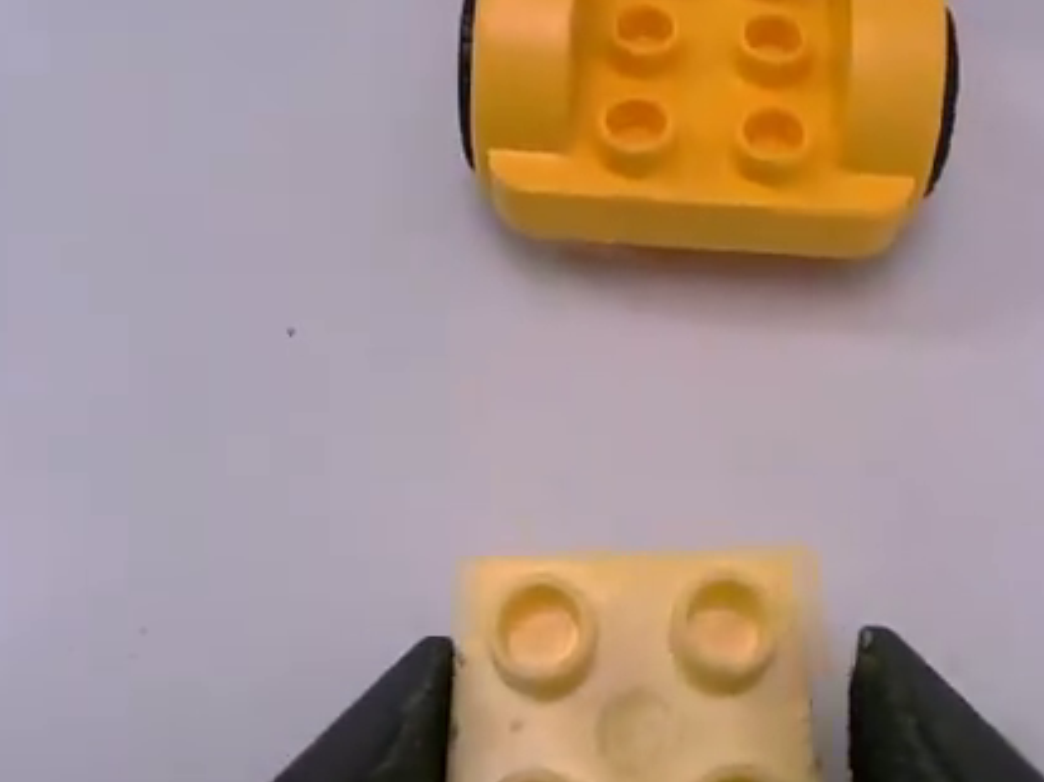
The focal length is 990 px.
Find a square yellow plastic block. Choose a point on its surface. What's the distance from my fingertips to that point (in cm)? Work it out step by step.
Where the fingertips would meet: at (661, 687), depth ≈ 9.5 cm
Square yellow plastic block: at (632, 753), depth ≈ 8.4 cm
Ahead = object depth − fingertip depth = 8.4 − 9.5 = -1.1 cm
Right of the fingertips ≈ -0.3 cm
Down from the fingertips ≈ 0.2 cm
Distance = √(ahead² + right² + down²) = √((-1.1)² + (-0.3)² + 0.2²) = 1.2 cm
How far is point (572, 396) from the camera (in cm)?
12.4
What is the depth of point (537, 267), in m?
0.134
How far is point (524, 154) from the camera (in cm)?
11.8
